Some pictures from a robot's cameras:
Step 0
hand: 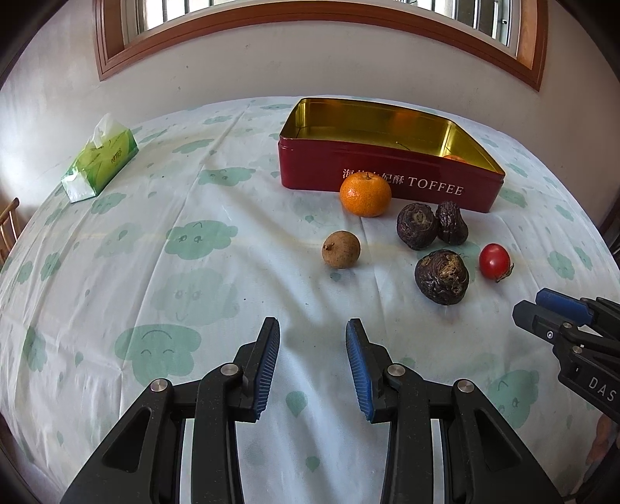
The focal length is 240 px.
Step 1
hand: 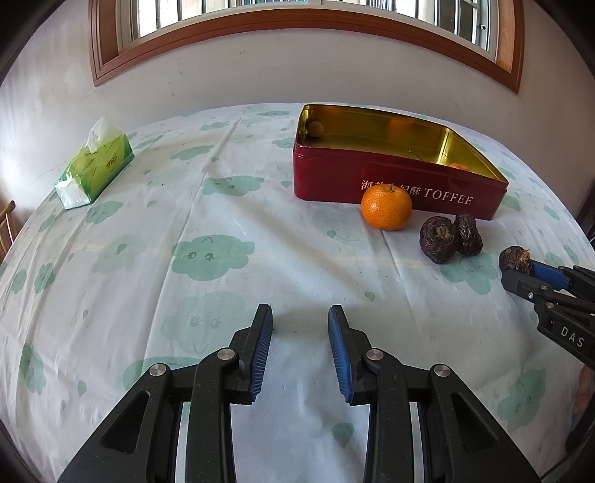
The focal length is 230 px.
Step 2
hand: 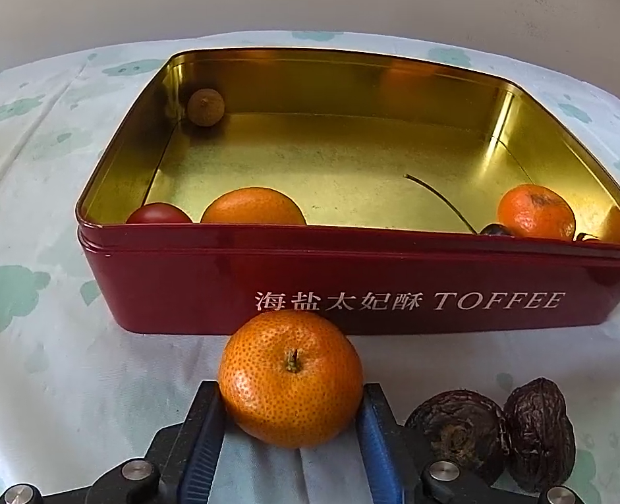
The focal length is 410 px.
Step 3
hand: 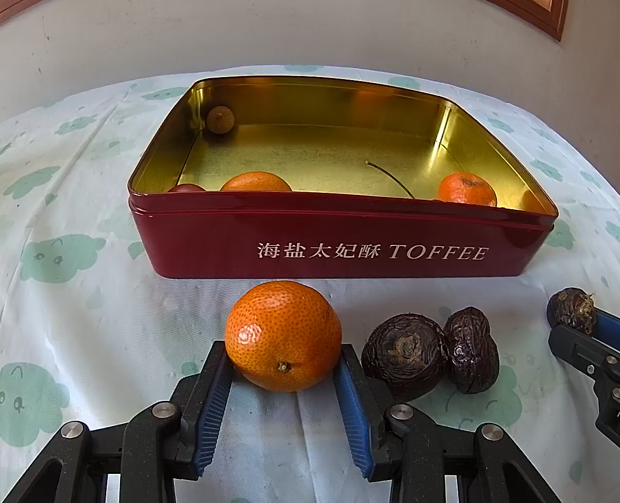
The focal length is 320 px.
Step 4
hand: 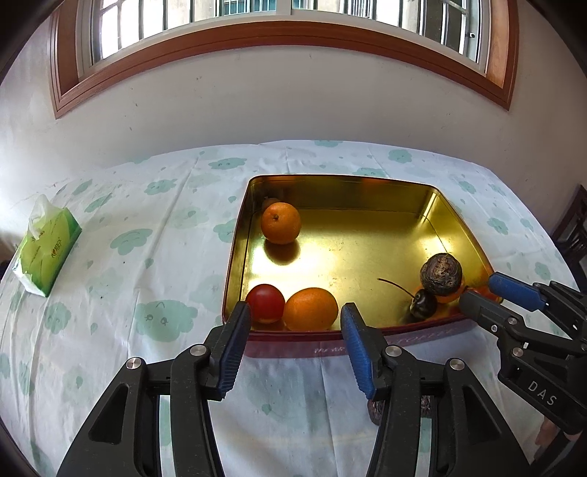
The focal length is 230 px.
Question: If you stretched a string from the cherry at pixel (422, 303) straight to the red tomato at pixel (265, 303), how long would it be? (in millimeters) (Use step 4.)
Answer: 132

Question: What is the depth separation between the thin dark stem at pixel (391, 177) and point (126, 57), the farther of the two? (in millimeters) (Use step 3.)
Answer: 205

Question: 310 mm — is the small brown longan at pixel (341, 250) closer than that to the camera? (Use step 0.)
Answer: Yes

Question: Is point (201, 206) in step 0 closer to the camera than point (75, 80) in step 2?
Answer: Yes

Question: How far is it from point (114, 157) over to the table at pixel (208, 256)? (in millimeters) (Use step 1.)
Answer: 285

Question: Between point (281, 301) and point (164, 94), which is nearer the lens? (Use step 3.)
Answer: point (281, 301)

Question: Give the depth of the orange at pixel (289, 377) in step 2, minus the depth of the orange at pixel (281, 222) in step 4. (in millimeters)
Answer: -116

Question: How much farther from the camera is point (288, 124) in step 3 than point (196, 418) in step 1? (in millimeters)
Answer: 226

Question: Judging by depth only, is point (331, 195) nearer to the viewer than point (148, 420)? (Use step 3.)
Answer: No

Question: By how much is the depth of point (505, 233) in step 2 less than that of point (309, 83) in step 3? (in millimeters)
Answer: 77

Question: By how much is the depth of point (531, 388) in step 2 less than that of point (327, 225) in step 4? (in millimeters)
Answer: 149

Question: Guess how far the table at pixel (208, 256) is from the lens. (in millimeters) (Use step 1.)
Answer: 160

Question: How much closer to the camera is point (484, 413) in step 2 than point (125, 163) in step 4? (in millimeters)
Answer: 290

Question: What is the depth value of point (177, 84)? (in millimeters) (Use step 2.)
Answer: 235

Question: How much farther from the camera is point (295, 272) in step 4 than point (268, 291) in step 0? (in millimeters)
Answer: 63

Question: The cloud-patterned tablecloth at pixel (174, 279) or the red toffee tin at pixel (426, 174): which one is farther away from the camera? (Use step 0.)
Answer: red toffee tin

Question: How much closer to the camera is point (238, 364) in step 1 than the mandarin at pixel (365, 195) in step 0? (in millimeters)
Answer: 102

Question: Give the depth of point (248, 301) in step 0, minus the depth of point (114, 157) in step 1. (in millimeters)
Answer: -103

